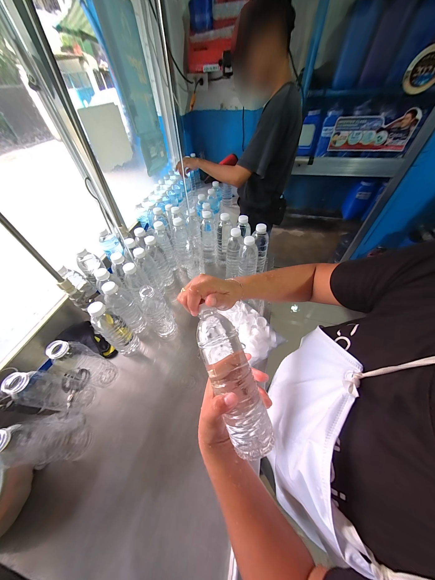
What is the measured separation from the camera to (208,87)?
3.307ft

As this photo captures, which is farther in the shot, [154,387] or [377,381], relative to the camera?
[154,387]

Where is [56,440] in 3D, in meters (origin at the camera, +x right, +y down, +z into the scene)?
(-0.337, 0.316, 0.386)

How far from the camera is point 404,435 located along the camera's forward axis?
0.151 metres

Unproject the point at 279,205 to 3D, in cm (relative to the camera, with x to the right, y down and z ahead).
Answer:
(34.8, -47.4, 102.6)

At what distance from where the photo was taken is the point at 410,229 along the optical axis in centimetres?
137.3

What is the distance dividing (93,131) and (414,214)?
76.40 inches

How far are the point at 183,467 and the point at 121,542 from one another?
141 millimetres

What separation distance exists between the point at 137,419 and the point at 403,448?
491 mm

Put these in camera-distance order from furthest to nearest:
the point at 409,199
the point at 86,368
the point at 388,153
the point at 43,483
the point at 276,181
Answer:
the point at 409,199 > the point at 388,153 > the point at 276,181 > the point at 86,368 > the point at 43,483

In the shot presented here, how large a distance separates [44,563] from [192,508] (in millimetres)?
251

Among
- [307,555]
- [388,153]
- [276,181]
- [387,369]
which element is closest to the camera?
[387,369]

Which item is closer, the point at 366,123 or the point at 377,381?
the point at 377,381

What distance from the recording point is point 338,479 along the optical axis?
0.179 metres

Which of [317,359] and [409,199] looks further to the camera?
[409,199]

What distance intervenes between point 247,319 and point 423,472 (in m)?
0.395

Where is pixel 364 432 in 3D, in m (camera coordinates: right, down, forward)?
(0.138, 0.134, 0.173)

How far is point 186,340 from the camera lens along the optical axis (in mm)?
567

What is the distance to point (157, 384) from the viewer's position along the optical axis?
0.484 metres

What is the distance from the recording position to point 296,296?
1.322 ft

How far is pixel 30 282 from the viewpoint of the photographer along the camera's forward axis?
55.0cm

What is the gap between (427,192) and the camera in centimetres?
118.6

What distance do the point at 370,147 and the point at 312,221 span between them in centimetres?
132.8
